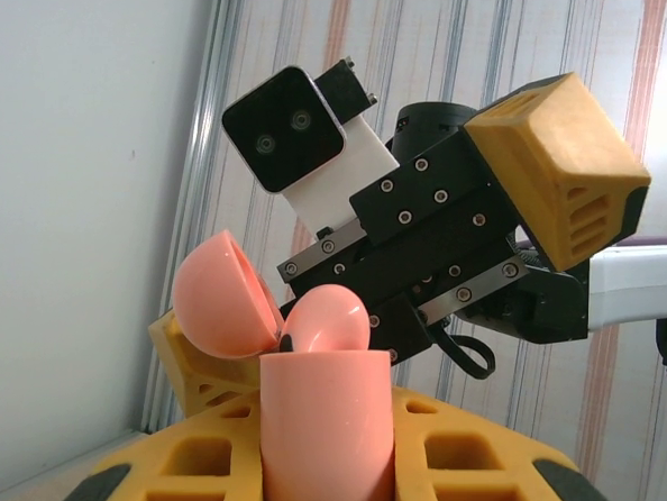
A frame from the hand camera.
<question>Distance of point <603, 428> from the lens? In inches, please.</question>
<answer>26.6 inches</answer>
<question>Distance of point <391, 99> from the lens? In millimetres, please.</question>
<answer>815 millimetres</answer>
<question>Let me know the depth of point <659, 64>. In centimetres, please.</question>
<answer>69.4 centimetres</answer>
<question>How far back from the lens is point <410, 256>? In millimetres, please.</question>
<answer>178 millimetres</answer>
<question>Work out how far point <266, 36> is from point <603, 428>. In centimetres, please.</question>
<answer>93.1 centimetres</answer>
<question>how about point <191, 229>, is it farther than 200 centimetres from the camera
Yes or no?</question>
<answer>no</answer>
